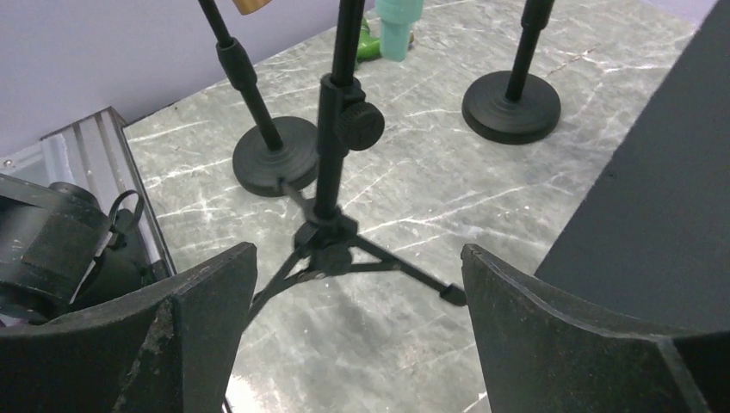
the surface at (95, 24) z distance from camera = 44.4 cm.
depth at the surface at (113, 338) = 6.8 cm.
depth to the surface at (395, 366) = 30.4 cm.
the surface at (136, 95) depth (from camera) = 52.6 cm.
